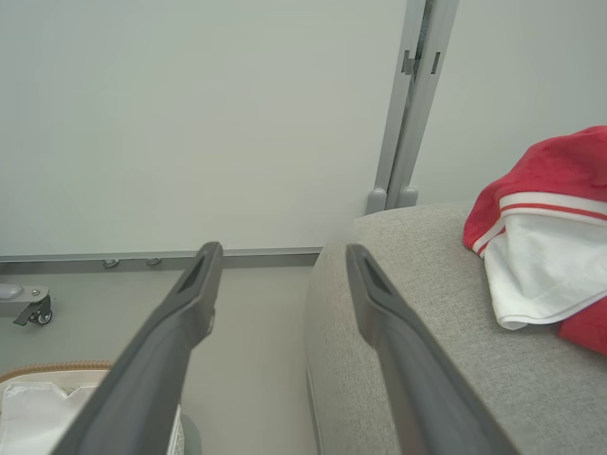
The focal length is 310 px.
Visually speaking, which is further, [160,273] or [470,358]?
[160,273]

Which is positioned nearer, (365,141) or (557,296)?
(557,296)

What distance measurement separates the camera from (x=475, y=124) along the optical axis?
0.627 m

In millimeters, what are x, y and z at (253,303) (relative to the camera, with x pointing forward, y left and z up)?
(702, 113, -175)

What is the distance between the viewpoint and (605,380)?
0.688ft

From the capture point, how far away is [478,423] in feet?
0.187

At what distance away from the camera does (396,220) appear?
15.34 inches

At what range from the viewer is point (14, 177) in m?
0.568

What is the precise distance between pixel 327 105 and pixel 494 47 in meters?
0.297

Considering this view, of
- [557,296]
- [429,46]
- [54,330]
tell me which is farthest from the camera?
[54,330]

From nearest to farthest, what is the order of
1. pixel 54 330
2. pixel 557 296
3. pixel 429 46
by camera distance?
pixel 557 296, pixel 429 46, pixel 54 330

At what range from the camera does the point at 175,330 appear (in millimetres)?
73

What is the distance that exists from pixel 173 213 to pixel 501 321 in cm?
61.4

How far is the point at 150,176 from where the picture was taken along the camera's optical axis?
60.6 centimetres

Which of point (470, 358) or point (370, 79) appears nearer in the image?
point (470, 358)

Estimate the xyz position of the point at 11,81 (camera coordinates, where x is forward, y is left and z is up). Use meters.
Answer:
(0.473, 0.507, 0.255)

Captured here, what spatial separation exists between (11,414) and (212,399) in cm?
29.3

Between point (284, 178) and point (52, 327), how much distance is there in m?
0.597

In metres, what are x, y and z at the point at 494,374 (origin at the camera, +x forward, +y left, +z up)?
(0.224, -0.132, -0.102)

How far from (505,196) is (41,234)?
2.815 ft

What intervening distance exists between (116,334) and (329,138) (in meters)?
0.597

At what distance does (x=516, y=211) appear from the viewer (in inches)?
9.80

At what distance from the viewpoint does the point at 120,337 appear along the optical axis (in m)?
0.606
